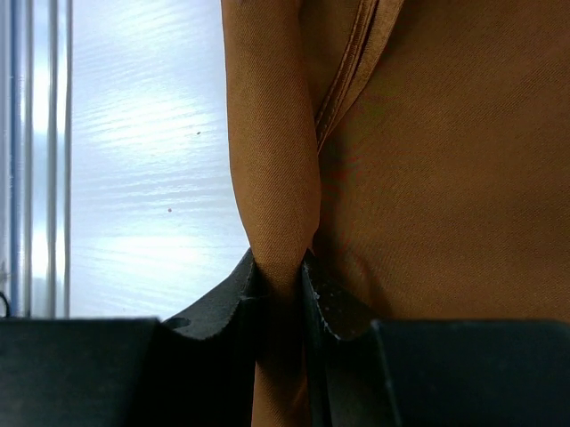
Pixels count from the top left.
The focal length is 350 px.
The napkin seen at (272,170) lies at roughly 122 mm from the camera.
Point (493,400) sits 30 mm from the camera.
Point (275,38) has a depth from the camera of 125 mm.
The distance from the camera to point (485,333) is 33 mm.
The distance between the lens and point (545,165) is 115 mm.
